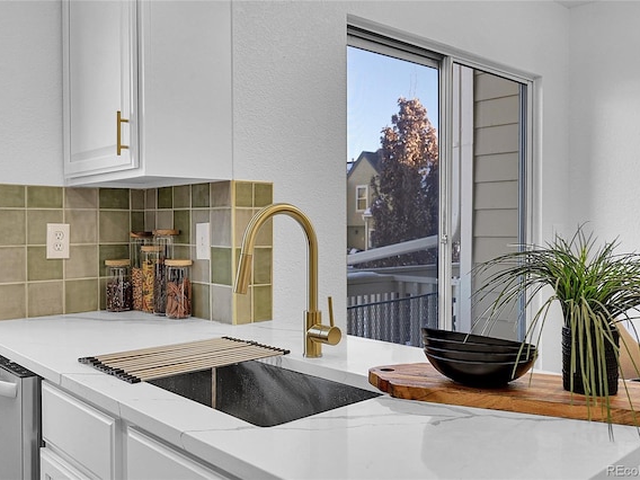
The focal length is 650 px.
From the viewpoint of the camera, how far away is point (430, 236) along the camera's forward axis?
124 inches

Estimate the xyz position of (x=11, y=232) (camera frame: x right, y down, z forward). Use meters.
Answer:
(-1.04, -0.02, 2.20)

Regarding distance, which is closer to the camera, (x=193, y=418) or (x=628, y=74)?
(x=193, y=418)

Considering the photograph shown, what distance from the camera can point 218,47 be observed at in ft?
6.95

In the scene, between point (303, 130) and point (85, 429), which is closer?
point (85, 429)

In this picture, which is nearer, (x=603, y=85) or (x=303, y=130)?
(x=303, y=130)

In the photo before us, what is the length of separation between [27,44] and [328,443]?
73.2 inches

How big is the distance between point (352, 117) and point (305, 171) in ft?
1.52

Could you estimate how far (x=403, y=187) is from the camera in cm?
302

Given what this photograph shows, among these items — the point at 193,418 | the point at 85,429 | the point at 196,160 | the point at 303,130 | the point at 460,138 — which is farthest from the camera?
the point at 460,138

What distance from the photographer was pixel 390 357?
161cm

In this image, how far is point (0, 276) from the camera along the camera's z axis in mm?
2176

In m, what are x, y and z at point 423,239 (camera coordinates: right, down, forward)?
(0.49, 0.00, 3.11)

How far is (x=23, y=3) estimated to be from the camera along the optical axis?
221 centimetres

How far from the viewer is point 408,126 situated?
3.02 m

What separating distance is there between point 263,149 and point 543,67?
2063mm

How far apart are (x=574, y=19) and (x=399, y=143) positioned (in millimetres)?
1606

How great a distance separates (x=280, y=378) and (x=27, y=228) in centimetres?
116

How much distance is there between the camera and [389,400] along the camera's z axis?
1264mm

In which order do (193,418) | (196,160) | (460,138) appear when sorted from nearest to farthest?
(193,418) < (196,160) < (460,138)

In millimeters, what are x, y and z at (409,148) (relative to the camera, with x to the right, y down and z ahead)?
(416, -427, 3028)

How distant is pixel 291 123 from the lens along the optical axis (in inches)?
94.5

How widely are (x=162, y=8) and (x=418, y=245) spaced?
1648 mm
